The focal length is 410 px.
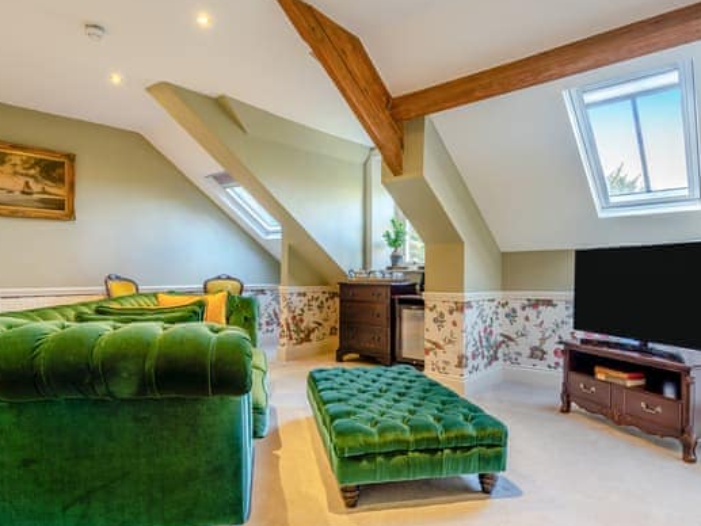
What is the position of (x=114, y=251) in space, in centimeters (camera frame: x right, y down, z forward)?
(-281, -13, 495)

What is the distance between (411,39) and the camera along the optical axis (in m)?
2.62

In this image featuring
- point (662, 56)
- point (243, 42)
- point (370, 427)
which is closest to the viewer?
point (370, 427)

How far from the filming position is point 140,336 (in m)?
1.35

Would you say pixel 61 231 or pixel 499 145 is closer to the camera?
pixel 499 145

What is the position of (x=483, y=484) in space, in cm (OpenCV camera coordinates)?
(64, 106, 191)

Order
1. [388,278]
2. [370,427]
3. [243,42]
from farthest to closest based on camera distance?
1. [388,278]
2. [243,42]
3. [370,427]

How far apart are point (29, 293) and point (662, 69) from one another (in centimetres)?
577

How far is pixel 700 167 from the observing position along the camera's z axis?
2.70 meters

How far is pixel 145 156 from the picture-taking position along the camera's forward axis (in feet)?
17.1

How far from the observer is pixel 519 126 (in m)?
3.03

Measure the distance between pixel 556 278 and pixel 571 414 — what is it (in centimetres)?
125

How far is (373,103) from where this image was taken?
3.01 m

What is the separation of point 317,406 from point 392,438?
26.3 inches

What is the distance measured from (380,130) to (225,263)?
3641 millimetres

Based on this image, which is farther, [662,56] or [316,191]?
[316,191]

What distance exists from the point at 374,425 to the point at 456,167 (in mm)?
2371

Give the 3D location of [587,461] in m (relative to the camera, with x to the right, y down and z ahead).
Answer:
(1.33, 1.11, 2.23)

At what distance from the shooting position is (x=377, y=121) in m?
3.07

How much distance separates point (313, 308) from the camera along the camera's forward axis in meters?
5.26

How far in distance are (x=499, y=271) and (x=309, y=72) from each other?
8.25ft

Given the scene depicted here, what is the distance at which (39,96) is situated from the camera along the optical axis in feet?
13.4
